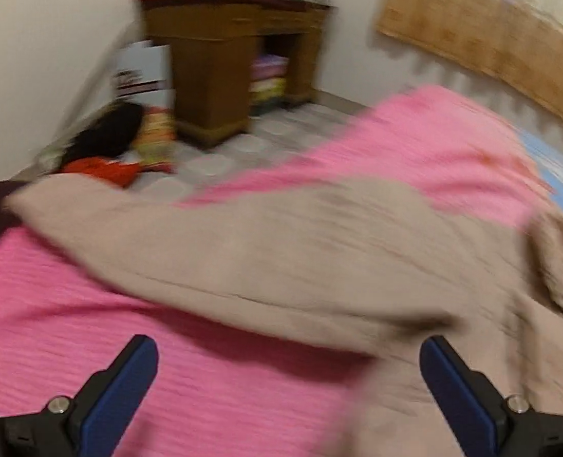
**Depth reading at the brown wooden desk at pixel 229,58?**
It's 120.9 centimetres away.

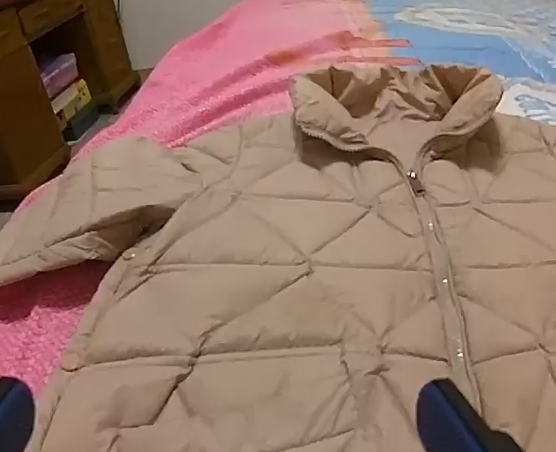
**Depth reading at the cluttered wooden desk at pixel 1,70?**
It's 128.3 centimetres away.

